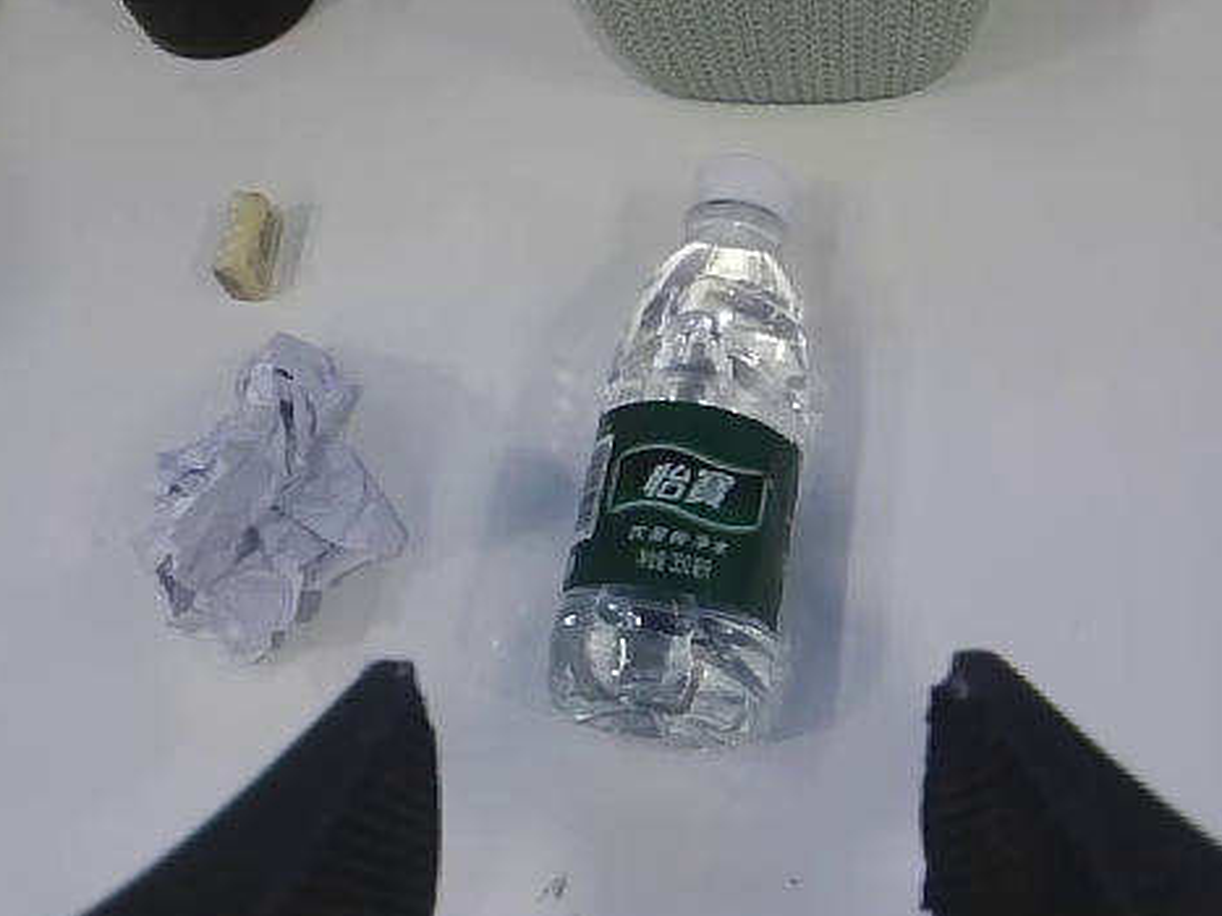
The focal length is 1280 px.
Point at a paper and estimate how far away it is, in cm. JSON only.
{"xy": [262, 503], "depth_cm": 37.0}
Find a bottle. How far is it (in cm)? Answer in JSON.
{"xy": [692, 488], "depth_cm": 33.9}
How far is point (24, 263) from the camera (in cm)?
48.4
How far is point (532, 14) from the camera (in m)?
0.495
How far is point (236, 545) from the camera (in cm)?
36.7
